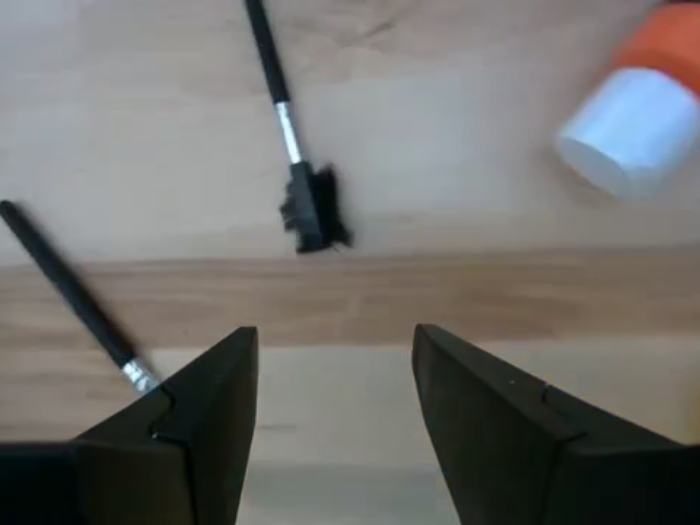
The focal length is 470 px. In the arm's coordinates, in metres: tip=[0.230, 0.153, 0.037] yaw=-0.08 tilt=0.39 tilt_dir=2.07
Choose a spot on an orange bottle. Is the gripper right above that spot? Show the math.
Orange bottle: at (654, 89)
Spot straight below the gripper: (364, 320)
Error right in the image ~ 0.071 m
Error up in the image ~ 0.061 m
Image right, in the arm's axes = (cos(yaw), sin(yaw)) = (cos(-0.08), sin(-0.08)) = (0.997, -0.080)
Image up, in the arm's axes = (-sin(yaw), cos(yaw)) = (0.080, 0.997)
Move = error right * image right + error up * image up = 0.071 * (0.997, -0.080) + 0.061 * (0.080, 0.997) = (0.076, 0.055) m
New position = tip + move = (0.230, 0.153) + (0.076, 0.055) = (0.306, 0.208) m
Length of the move = sqrt(0.076**2 + 0.055**2) = 0.094 m
Lined up (within 0.02 m)? 0.094 >= 0.02, so no
